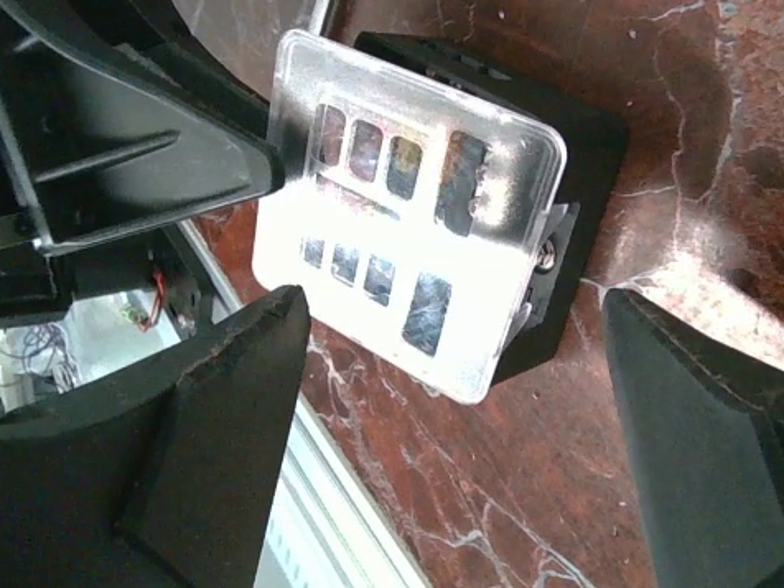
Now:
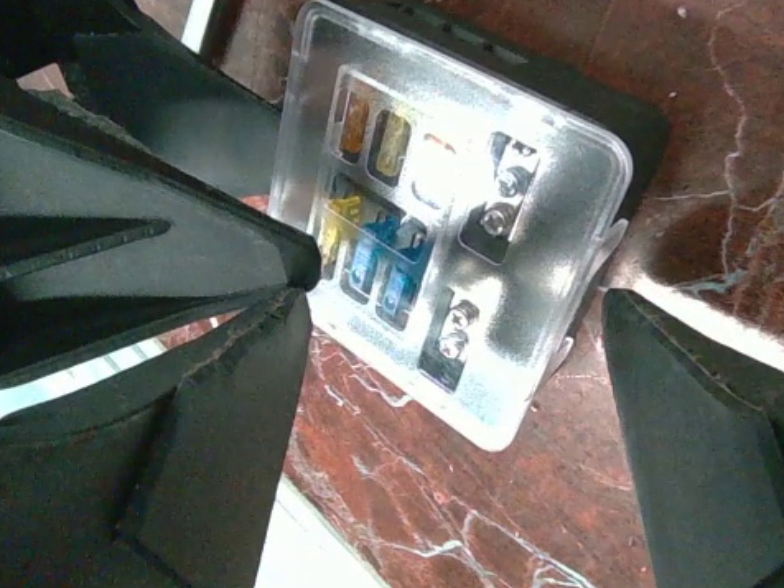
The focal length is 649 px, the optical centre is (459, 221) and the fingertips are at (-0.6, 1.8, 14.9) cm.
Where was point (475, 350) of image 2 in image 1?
[448, 318]
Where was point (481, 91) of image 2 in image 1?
[440, 98]
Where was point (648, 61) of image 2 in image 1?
[610, 76]
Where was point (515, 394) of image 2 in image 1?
[483, 354]
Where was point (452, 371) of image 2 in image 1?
[430, 339]
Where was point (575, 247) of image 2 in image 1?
[524, 223]
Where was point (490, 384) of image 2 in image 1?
[461, 347]
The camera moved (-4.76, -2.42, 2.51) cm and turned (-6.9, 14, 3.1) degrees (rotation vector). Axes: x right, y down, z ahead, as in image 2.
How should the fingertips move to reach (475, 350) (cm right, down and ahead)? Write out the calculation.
In image 1: (448, 318)
Lens distortion: small
Corrected for the turn = (448, 318) rotated by (6.9, -14, -3.1) degrees = (290, 246)
Parallax in x = 290 - 475 = -185 px
Pixels from centre = 290 - 459 = -169 px
Depth = (focal length × move right - pixels from centre × move ahead) / parallax = (649 × (-4.76) - (-169) × 2.51) / (-185) = (-3089.24 - (-424.19)) / (-185) = -2665.05 / (-185) = 14.4 cm
Right of the camera = (x - centre x) × depth / focal length = (475 - 459) × 14.4 / 649 = 0.4 cm
Down from the camera = (y - centre y) × depth / focal length = (350 - 221) × 14.4 / 649 = 2.9 cm
From the fingertips = (right, down, depth) - fingertips = (0.4, 2.9, 14.4) - (-0.6, 1.8, 14.9) = (1.0, 1.1, -0.5) cm
Would closing now pinch that exact spot? yes
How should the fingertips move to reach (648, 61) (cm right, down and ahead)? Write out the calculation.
In image 1: (610, 76)
Lens distortion: small
Corrected for the turn = (610, 76) rotated by (6.9, -14, -3.1) degrees = (441, -8)
Parallax in x = 441 - 648 = -207 px
Pixels from centre = 441 - 459 = -18 px
Depth = (focal length × move right - pixels from centre × move ahead) / parallax = (649 × (-4.76) - (-18) × 2.51) / (-207) = (-3089.24 - (-45.18)) / (-207) = -3044.06 / (-207) = 14.7 cm
Right of the camera = (x - centre x) × depth / focal length = (648 - 459) × 14.7 / 649 = 4.3 cm
Down from the camera = (y - centre y) × depth / focal length = (61 - 221) × 14.7 / 649 = -3.6 cm
From the fingertips = (right, down, depth) - fingertips = (4.3, -3.6, 14.7) - (-0.6, 1.8, 14.9) = (4.9, -5.4, -0.2) cm
Would closing now pinch that exact spot? no
